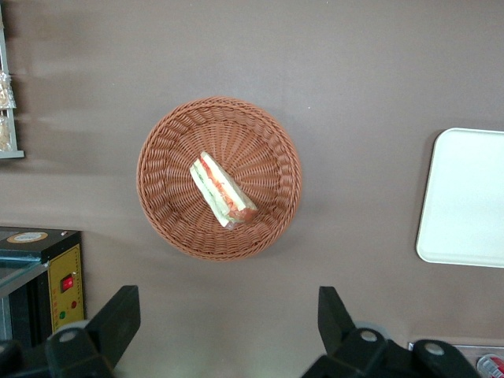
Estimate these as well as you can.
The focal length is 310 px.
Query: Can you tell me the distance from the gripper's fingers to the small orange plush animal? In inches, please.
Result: small orange plush animal not found
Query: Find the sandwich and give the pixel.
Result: (222, 191)
